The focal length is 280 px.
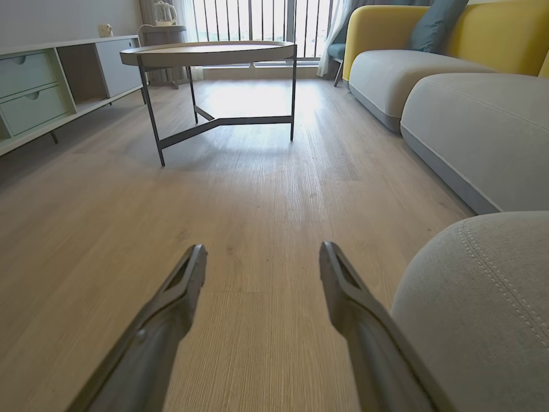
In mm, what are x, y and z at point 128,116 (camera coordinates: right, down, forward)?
(-1077, -663, 2026)

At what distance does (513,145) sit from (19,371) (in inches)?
49.09

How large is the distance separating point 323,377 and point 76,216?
94.6 cm

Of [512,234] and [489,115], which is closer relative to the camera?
[512,234]

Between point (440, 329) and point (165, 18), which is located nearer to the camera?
point (440, 329)

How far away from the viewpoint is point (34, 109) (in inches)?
48.00

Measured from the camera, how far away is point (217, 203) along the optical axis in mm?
1024

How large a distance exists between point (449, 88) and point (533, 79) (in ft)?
0.918

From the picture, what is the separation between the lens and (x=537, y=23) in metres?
1.287

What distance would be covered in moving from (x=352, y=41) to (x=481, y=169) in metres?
1.988

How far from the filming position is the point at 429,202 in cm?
102.5

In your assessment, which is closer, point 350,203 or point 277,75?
point 350,203

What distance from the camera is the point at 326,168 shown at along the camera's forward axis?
4.127ft

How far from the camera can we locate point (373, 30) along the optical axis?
228.3cm

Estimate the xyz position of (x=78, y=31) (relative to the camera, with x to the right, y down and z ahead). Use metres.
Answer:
(-1.468, -1.306, 1.983)

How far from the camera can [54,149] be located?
1.506 m

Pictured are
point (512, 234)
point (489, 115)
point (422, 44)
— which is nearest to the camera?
point (512, 234)

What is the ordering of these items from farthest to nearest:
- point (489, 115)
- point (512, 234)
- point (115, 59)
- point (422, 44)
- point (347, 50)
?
point (347, 50)
point (422, 44)
point (115, 59)
point (489, 115)
point (512, 234)

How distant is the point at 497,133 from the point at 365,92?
128.3 centimetres

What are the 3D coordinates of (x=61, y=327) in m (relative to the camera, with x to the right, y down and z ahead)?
(-0.479, 0.273, 0.601)

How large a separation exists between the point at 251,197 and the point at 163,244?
0.366 m

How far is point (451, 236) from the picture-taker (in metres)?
0.352

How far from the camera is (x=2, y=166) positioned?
1.325m
